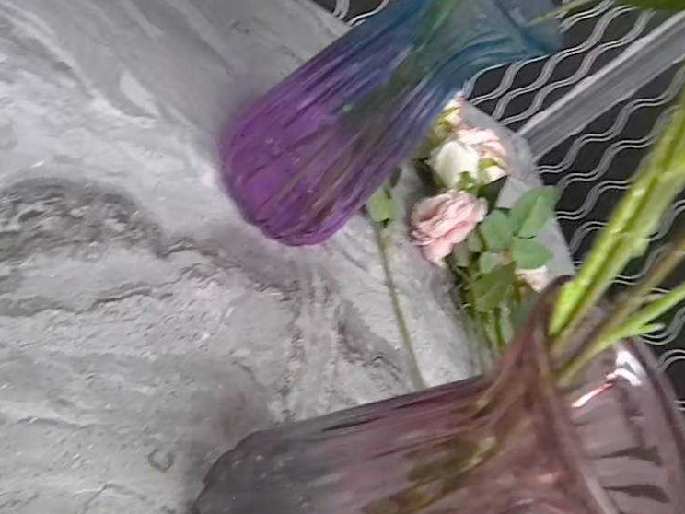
**Quick one: depth of the point at (189, 305)? A rough figure will do. Tell me briefly.**
Maybe 37 cm.

**Is it the point at (293, 364) or the point at (551, 337) that's closer to the camera? Tell me briefly.**
I'd say the point at (551, 337).

**how far away is the point at (284, 245) from the camera in this shot
A rough figure will do. Tell me briefly.**
Roughly 46 cm from the viewpoint.

**the camera and the point at (205, 102) more than 20 cm apart?**
yes

**What's the z-distance of the point at (505, 400) from the camera? A rough figure will do. Tell me briefly.**
Roughly 20 cm from the viewpoint.

**Quick one: depth of the point at (32, 153)? A rough figure will do. Tell me briefly.**
I'd say 35 cm.

